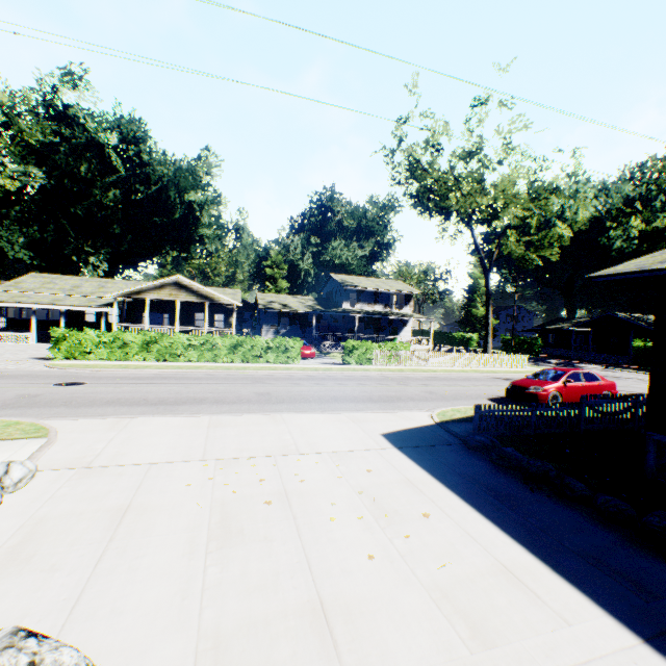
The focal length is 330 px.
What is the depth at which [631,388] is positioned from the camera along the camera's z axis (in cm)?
2144

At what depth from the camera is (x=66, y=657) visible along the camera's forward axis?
1936 mm

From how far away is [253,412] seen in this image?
36.0 ft

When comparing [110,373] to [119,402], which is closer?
[119,402]

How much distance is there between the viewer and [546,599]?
12.7 ft

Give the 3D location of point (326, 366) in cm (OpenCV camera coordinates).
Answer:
(-47, 236, 2322)

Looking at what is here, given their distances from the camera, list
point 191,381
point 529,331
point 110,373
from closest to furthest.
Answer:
point 191,381
point 110,373
point 529,331

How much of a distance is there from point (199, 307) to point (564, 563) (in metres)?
36.2

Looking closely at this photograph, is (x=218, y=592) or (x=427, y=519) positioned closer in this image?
(x=218, y=592)

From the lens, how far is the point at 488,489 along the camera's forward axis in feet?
21.4

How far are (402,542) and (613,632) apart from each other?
234 cm

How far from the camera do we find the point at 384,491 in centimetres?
622

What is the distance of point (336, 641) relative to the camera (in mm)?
3229

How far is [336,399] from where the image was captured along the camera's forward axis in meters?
13.7

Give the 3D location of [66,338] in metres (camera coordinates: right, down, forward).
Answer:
(-15.78, 0.34, 19.69)

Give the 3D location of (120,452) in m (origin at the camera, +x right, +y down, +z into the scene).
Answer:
(-4.65, 2.60, 7.28)

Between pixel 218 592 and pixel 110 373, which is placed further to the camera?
pixel 110 373

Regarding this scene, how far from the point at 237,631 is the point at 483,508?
4.39 m

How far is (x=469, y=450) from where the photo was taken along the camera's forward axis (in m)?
8.66

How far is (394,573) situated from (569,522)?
3436 mm

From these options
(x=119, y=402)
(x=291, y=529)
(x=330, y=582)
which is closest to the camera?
(x=330, y=582)

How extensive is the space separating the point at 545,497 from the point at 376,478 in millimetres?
3202

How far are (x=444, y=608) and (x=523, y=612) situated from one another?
0.88 m
